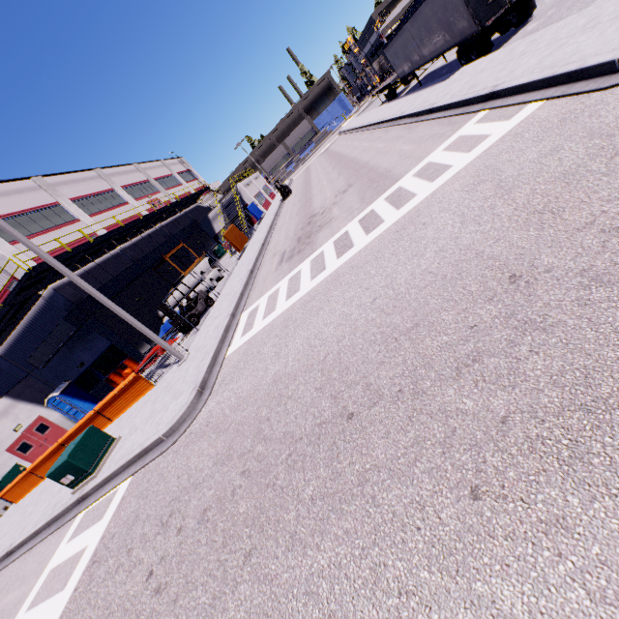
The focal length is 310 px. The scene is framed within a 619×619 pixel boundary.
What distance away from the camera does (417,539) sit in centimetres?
266

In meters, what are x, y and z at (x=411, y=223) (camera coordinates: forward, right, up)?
(7.20, 2.37, 1.99)

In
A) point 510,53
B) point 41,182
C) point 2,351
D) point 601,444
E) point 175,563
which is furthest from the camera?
point 41,182

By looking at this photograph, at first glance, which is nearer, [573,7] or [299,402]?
[299,402]

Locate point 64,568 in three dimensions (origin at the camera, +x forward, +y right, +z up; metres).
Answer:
(7.39, -5.85, -6.18)

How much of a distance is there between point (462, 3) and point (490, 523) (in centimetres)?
1938

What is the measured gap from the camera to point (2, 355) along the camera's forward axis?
22.5 metres

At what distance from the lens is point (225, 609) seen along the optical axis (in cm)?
349

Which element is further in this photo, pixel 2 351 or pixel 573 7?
pixel 2 351

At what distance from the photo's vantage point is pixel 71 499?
32.9 ft

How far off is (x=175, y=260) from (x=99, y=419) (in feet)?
71.2

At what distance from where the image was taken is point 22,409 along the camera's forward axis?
21.7 metres

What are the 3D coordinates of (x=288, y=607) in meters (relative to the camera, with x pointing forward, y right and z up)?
(3.02, -0.20, -2.91)

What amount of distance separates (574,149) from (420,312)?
11.7 feet

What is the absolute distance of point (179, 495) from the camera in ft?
19.6

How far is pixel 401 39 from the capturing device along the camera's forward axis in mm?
21234

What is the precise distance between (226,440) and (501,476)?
16.5 feet

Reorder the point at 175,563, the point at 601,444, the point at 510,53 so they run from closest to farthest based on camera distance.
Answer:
the point at 601,444, the point at 175,563, the point at 510,53

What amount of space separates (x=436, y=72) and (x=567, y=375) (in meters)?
29.1

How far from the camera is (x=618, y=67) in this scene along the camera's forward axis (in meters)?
5.42

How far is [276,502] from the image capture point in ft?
13.4

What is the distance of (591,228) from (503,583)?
3.76 m

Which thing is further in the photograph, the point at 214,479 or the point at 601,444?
the point at 214,479
